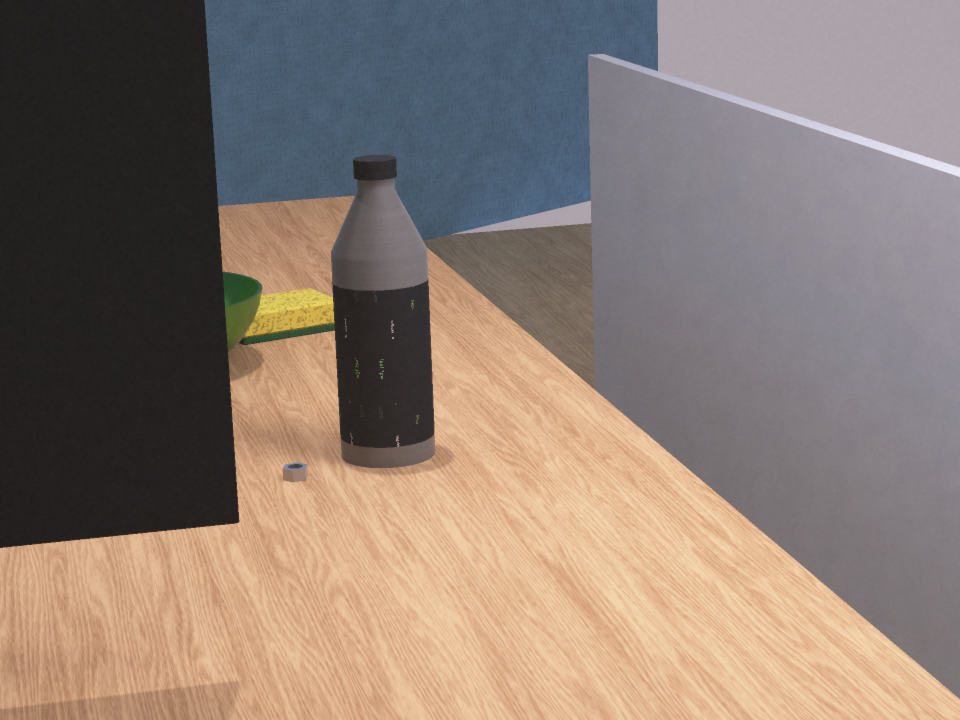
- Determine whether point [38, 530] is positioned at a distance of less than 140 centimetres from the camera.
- yes
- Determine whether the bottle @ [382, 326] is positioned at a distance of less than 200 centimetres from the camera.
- yes
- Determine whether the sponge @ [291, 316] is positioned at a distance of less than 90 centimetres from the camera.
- no
